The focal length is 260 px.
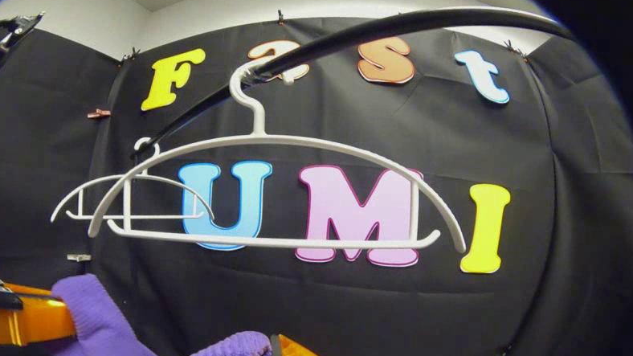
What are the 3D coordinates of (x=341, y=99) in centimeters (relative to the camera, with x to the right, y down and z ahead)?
(9.1, -29.4, 81.2)

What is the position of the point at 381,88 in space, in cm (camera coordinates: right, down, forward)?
(22.8, -34.4, 81.0)

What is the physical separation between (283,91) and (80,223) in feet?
3.420

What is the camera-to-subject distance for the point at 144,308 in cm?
73.0

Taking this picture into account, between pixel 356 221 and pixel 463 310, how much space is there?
1.756ft

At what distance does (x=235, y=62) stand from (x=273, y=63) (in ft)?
2.659

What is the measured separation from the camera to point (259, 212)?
0.780m

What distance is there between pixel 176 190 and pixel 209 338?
658mm

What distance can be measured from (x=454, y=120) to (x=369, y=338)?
86.5cm

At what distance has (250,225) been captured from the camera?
2.542 ft

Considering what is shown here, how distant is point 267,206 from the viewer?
782 mm

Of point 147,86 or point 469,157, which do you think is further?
point 147,86

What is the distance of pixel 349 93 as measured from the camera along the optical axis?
81.4 cm

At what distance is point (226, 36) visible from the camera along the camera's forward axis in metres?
0.917

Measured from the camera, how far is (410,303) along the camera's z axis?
27.56 inches

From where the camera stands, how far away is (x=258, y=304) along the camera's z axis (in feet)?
2.423

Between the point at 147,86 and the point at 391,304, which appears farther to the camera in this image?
the point at 147,86

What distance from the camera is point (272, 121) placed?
814mm

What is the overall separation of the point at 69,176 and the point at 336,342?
133.2 cm

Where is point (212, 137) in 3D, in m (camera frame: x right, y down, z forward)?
(-0.345, -0.169, 0.819)
